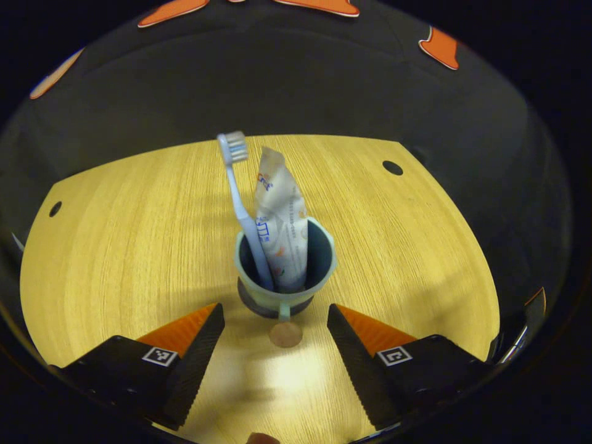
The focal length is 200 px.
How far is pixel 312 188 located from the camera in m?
0.41

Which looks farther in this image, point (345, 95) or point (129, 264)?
point (345, 95)

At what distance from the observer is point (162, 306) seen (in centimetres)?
22.3

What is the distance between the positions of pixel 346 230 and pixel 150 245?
1.181ft

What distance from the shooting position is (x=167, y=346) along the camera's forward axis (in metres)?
0.07

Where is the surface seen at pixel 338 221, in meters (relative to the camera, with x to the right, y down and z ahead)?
(0.081, -0.002, 0.367)

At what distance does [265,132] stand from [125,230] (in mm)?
384

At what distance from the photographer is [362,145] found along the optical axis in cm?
49.5

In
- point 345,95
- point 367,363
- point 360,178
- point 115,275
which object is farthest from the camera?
point 360,178

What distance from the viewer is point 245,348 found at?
21.5cm

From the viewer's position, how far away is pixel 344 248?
0.34 metres

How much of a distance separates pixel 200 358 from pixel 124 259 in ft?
0.99

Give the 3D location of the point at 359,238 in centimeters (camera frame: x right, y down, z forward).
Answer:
(11.9, 3.4, 35.2)

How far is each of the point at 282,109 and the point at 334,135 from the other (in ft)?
0.59

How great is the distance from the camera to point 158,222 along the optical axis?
30.6 centimetres

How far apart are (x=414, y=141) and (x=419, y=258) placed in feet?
1.30

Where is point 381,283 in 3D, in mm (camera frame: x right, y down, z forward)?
(150, 119, 304)

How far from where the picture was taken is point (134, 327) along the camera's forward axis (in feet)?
0.61

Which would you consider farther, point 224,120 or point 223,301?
point 224,120

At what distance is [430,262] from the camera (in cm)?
34.5

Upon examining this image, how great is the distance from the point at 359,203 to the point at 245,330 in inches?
13.46

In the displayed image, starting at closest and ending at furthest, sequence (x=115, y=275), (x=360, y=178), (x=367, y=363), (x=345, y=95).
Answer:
1. (x=367, y=363)
2. (x=115, y=275)
3. (x=345, y=95)
4. (x=360, y=178)

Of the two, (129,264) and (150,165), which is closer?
(129,264)
